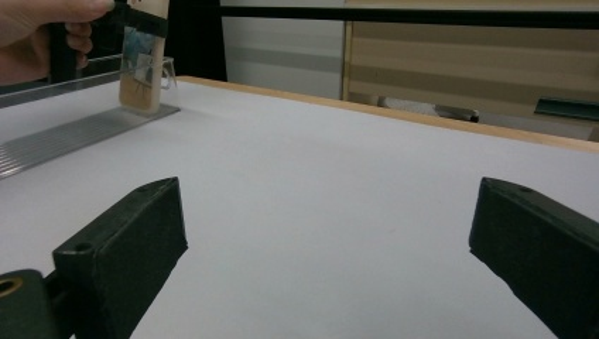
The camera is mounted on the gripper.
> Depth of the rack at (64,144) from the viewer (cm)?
34.8
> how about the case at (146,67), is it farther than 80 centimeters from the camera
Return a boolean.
false
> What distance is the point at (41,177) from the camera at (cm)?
29.7
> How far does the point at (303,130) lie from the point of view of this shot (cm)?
38.5
